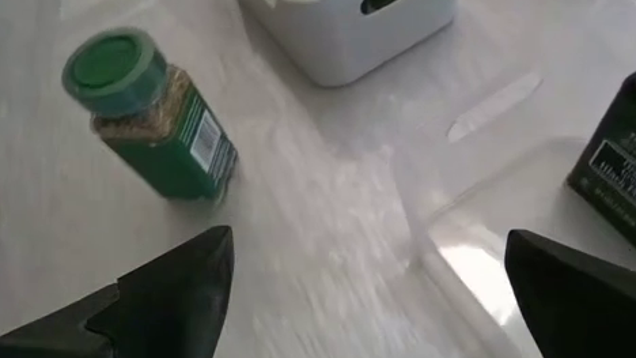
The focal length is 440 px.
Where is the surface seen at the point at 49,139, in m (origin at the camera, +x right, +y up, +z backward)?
(-0.207, 0.031, -0.342)

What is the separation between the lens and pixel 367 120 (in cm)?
29.3

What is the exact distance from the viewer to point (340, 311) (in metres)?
0.233

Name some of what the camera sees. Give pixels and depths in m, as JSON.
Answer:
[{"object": "loose round green-lidded jar", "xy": [151, 115], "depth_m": 0.208}]

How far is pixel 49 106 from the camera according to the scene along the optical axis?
1.187ft

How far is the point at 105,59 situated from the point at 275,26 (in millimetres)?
140

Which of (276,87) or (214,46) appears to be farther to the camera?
(214,46)

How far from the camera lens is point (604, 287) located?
0.073 metres

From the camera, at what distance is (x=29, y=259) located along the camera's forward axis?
28.7cm

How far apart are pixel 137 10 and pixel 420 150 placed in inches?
11.96

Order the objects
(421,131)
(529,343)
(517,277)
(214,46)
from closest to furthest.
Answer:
(517,277), (529,343), (421,131), (214,46)

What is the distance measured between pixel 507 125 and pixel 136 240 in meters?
0.243

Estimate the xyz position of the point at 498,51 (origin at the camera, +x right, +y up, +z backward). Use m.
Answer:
(0.126, 0.090, -0.302)

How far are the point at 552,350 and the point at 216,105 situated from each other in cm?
28.3

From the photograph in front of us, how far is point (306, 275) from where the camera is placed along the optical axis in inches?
9.72

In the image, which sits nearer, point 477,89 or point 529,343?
point 529,343

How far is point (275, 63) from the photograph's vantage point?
339 millimetres

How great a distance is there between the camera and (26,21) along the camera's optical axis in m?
0.437
